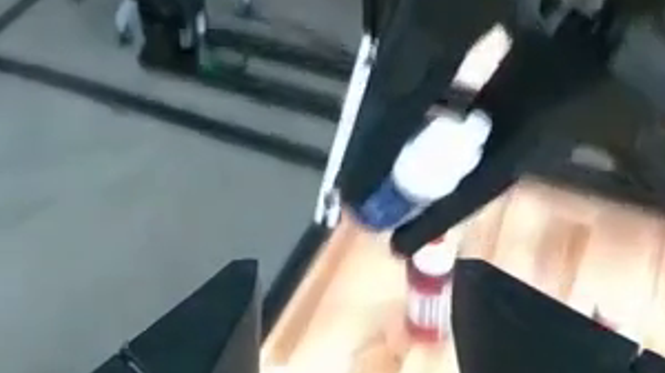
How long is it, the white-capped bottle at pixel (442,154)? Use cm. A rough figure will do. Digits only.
4
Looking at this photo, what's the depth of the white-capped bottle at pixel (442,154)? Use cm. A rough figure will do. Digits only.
18
